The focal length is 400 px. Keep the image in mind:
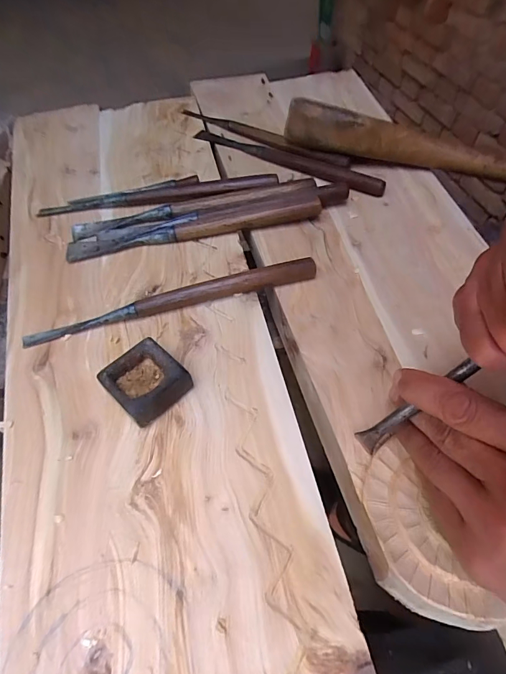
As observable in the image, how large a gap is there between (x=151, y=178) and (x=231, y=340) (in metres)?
0.26

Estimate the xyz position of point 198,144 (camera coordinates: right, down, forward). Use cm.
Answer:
(-6.8, -24.5, 50.0)

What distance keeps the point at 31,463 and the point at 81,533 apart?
62 mm

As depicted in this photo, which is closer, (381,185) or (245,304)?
(245,304)

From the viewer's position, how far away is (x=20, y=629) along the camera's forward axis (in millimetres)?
230

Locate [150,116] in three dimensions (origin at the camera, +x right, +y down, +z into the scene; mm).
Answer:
(-140, -306, 547)

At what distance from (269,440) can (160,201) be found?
0.940 ft

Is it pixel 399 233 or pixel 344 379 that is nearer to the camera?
pixel 344 379

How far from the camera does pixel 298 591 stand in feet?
0.74

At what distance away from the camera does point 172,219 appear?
0.41 metres

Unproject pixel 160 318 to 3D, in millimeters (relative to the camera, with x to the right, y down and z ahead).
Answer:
(-78, -17, 343)

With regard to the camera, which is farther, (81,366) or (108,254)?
(108,254)

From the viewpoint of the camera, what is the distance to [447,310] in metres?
0.32

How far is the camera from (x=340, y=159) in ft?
1.46

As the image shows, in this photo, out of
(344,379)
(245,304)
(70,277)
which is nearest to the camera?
(344,379)

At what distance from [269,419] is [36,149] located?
0.48 metres

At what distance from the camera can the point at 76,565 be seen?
0.24 metres

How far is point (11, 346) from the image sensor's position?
0.34 m

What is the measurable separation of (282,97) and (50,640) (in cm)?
65.0

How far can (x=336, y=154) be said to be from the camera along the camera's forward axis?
17.44 inches

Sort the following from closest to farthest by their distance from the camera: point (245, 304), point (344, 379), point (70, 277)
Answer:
point (344, 379), point (245, 304), point (70, 277)

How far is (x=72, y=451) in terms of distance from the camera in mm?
284

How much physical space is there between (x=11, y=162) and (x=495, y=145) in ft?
4.57
